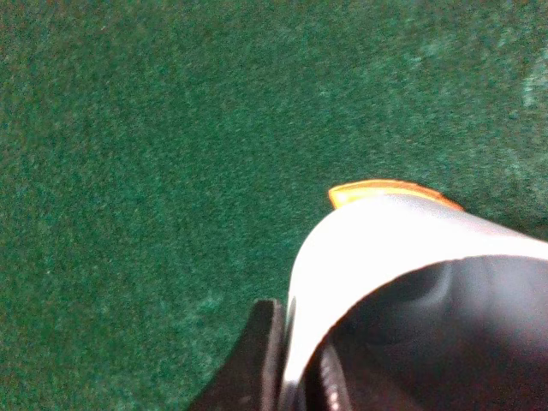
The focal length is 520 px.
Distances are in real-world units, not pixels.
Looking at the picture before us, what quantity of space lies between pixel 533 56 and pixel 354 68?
11.2 centimetres

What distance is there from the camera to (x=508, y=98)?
33.7 centimetres

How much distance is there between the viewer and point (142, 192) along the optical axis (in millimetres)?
365

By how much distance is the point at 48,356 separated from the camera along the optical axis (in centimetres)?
37.9

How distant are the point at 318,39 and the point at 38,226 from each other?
23.5 centimetres

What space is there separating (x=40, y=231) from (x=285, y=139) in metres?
0.187

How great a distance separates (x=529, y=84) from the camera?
1.100 feet

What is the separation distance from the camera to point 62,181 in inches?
14.60

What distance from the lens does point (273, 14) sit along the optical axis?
13.75 inches

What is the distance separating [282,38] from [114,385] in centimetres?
27.0

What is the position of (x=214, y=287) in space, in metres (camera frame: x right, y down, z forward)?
(-0.041, 0.059, 0.363)

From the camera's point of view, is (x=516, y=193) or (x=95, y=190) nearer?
(x=516, y=193)

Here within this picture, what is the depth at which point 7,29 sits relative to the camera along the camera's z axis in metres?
0.369

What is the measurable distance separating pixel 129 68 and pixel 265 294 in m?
0.182

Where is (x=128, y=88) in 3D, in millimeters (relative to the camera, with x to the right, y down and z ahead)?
(-101, -79, 362)

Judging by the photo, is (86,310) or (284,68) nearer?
(284,68)

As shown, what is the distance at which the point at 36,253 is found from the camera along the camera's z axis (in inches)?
14.79

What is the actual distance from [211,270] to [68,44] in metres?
0.185

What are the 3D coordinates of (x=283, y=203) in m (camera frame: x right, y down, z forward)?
(0.007, 0.000, 0.355)

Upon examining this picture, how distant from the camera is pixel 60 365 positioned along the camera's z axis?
37.8cm

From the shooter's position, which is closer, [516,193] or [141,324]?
[516,193]
